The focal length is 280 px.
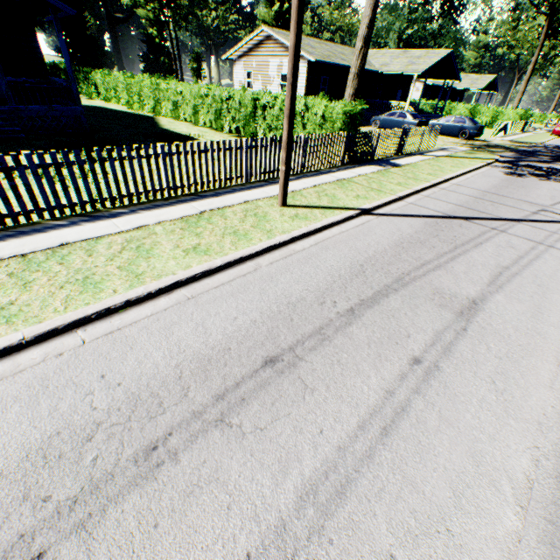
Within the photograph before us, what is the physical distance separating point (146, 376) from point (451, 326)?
13.1ft

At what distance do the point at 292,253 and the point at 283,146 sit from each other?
8.71 feet

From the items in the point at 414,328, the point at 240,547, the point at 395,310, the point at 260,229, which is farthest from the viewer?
the point at 260,229

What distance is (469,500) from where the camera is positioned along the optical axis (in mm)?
2252

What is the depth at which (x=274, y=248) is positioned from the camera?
5477 mm

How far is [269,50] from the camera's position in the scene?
83.6 feet

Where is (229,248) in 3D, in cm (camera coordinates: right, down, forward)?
(-92, -57, 514)

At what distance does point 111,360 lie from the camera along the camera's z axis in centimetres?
312

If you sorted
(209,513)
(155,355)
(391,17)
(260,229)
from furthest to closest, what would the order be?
1. (391,17)
2. (260,229)
3. (155,355)
4. (209,513)

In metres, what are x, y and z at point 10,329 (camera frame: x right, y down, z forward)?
(-3.11, 0.57, 3.22)

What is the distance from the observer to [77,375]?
2.93 meters

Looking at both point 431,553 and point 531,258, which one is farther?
point 531,258

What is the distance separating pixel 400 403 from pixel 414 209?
664 centimetres

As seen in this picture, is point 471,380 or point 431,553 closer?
point 431,553

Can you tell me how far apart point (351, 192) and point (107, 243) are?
6.71 meters

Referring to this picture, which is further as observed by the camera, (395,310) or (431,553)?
(395,310)

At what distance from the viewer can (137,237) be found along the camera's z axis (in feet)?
17.2

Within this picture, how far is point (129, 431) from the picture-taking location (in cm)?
251

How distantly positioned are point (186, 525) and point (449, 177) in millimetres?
13255

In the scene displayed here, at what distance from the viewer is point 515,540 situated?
2068 mm

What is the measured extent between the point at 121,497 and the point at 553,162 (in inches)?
972

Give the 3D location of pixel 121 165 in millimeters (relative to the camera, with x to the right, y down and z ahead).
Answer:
(-3492, -2511, 6156)

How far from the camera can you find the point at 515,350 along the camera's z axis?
3.69 metres
